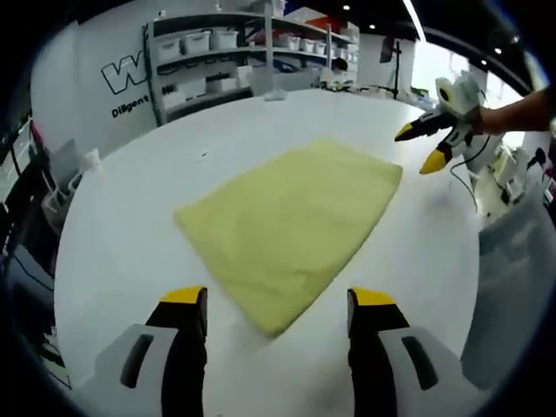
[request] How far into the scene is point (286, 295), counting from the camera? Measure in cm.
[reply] approx. 16.9 cm
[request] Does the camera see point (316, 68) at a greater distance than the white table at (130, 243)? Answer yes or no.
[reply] yes
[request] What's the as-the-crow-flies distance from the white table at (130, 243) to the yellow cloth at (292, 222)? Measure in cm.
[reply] approx. 25.4 cm
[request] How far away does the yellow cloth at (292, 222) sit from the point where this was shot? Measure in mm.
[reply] approx. 238 mm
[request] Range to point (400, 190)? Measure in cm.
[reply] approx. 29.0 cm
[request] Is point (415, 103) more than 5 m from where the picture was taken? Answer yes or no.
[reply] no
